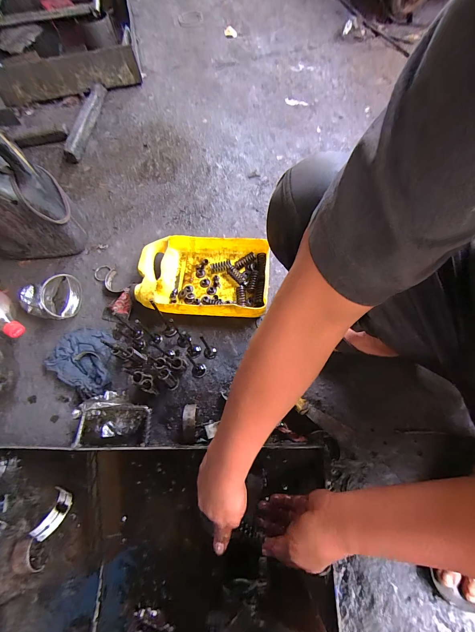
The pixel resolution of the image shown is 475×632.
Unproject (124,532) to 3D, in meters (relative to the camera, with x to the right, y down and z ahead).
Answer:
(-0.188, 0.362, 0.460)

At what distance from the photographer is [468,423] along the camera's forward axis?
51.0 cm

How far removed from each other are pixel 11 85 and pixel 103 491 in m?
1.170

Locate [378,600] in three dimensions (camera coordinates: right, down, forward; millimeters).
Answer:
(216, 437, 423)

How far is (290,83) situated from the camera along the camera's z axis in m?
0.952

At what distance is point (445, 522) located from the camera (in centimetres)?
24.8

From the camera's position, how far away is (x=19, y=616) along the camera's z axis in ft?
1.404

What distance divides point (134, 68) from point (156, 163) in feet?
1.141

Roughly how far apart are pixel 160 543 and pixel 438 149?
59.7 centimetres

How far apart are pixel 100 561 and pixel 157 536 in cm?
9.6

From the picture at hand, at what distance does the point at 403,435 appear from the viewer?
50.9 cm

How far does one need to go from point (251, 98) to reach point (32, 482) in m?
1.175

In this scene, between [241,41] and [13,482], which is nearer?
[13,482]

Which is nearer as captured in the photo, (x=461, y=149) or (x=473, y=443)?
(x=461, y=149)

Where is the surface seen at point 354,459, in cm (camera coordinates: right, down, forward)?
(21.0, 25.8, 49.5)

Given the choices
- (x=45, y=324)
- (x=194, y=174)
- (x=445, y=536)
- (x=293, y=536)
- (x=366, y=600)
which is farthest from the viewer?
(x=194, y=174)

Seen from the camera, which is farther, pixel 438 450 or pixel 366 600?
pixel 438 450

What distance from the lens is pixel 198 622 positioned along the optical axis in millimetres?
415

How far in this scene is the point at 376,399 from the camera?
1.789 ft

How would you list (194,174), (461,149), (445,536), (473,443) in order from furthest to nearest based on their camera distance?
(194,174) > (473,443) > (445,536) > (461,149)

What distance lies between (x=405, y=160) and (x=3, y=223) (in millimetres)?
739

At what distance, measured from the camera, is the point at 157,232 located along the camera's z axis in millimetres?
722

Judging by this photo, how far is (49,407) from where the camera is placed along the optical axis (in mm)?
560
